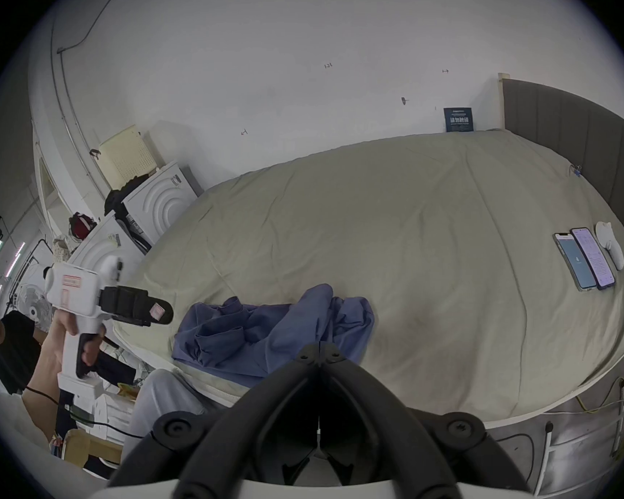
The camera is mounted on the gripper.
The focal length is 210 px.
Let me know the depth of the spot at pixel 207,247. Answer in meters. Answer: Approx. 0.653 m
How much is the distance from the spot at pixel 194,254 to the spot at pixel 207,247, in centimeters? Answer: Approx. 6.0 cm
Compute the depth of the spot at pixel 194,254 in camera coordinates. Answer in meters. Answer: Approx. 0.657 m
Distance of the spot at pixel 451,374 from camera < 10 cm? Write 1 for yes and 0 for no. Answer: 0
